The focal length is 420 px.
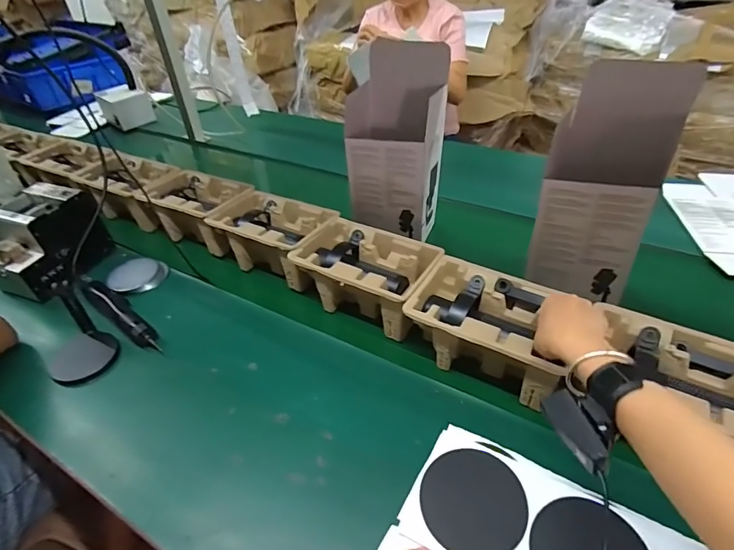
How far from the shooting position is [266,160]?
1.602 meters

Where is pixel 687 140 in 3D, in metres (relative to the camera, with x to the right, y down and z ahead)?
(1.297, -0.543, 1.715)

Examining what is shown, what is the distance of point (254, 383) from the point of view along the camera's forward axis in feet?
2.103

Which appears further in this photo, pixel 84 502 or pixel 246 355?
pixel 84 502

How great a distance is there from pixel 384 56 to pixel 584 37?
135.9 centimetres

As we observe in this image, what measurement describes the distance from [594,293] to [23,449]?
1028 millimetres

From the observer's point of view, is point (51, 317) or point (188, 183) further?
point (188, 183)

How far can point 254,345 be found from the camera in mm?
685

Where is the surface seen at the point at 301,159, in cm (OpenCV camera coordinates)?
(-25.1, -44.0, 161.7)

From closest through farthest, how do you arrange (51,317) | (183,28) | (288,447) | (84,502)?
(288,447)
(51,317)
(84,502)
(183,28)

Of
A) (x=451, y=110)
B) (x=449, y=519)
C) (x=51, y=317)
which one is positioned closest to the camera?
(x=449, y=519)

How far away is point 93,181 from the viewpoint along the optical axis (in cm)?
96.8

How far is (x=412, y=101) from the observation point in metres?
0.819

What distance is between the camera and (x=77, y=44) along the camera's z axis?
1.608 meters

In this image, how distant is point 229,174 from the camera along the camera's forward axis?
1.571m

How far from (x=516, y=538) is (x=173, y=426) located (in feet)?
1.494

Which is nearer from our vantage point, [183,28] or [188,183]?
[188,183]

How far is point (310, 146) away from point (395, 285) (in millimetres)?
1092

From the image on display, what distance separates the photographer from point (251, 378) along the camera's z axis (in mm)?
647

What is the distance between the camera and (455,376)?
640 millimetres

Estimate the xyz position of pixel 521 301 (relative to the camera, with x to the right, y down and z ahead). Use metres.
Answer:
(0.230, 0.040, 0.633)

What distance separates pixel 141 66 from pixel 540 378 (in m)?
2.743

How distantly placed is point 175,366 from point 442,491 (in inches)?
18.37
